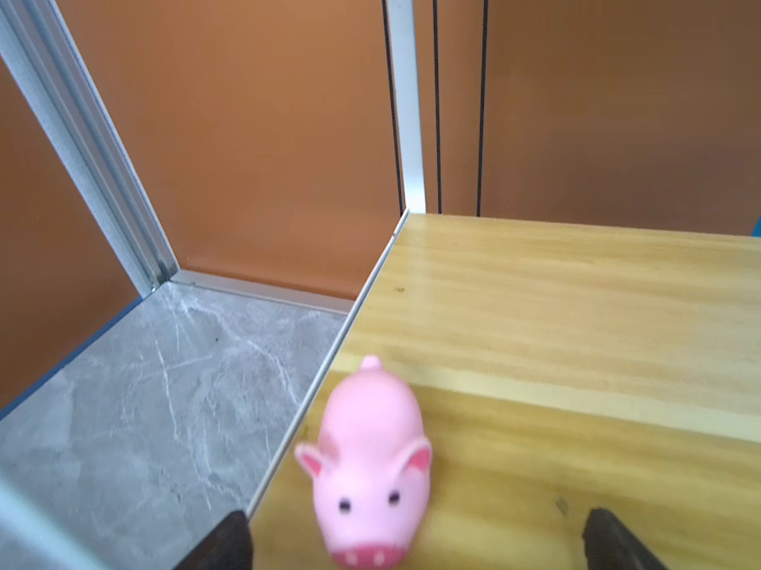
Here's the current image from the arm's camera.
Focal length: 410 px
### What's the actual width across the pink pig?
29 millimetres

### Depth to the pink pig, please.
99 millimetres

